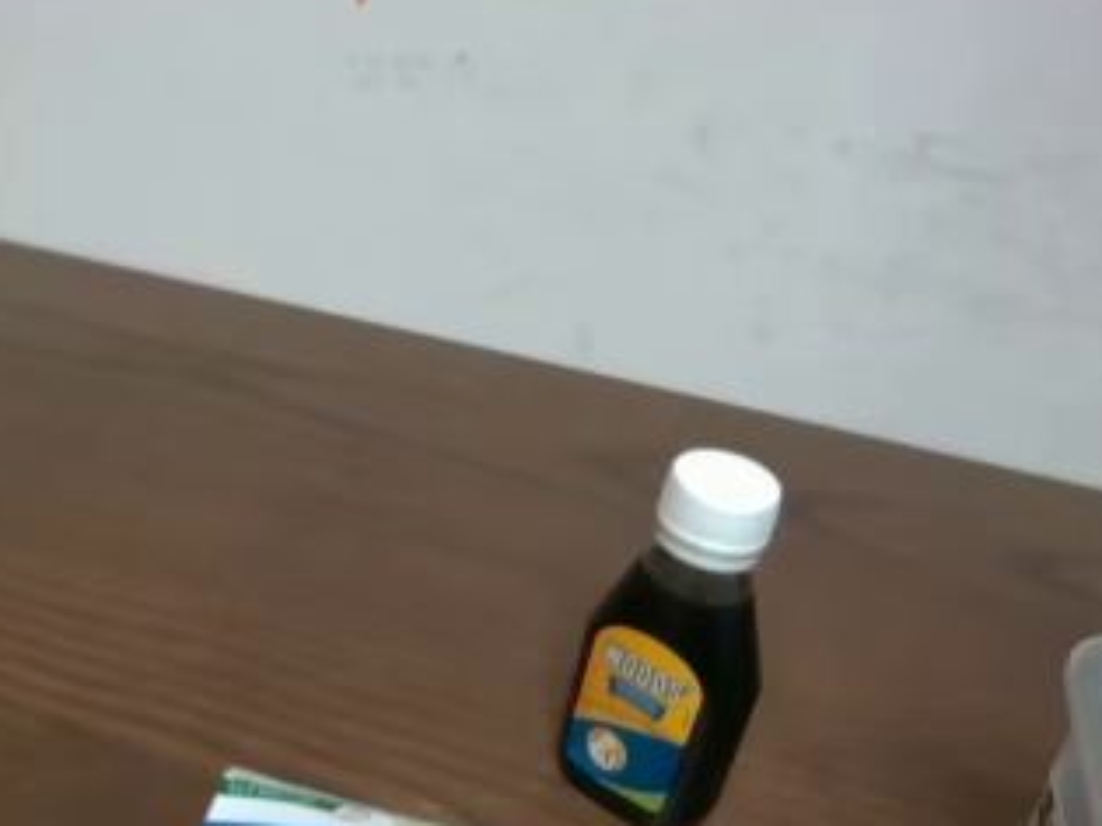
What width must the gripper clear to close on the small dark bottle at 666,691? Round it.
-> 2in.
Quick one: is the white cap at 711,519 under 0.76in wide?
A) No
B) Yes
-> A
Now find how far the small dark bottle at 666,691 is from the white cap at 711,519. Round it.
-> 2in.
